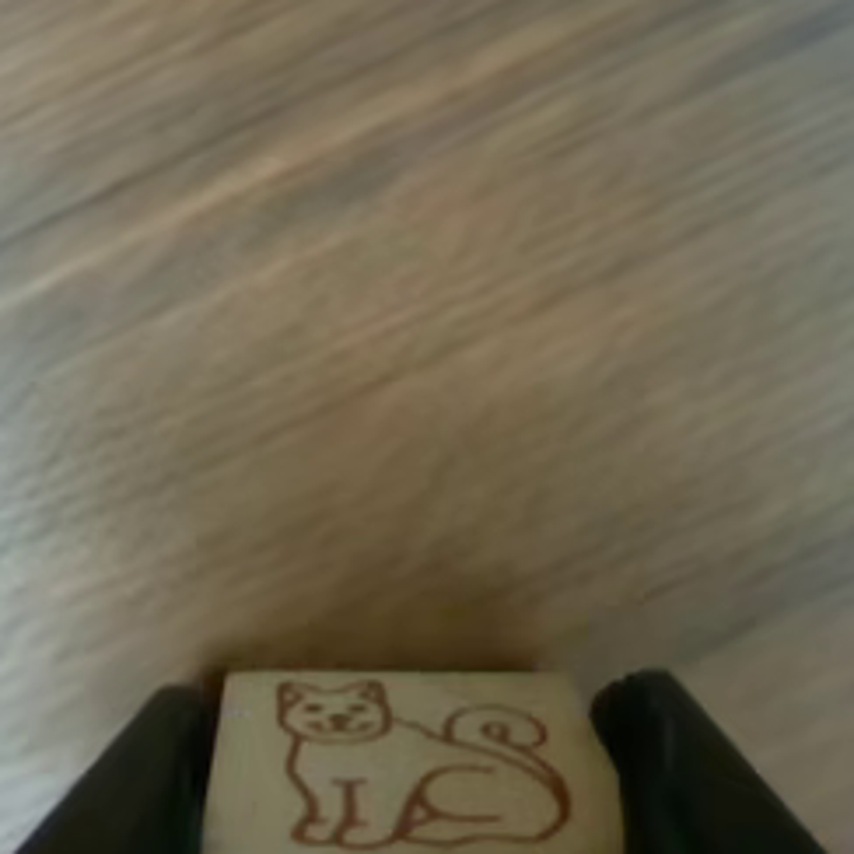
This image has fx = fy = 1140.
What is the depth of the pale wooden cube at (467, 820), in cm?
7.8
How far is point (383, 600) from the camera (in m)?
0.103
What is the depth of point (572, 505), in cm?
10.4
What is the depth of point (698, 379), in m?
0.104
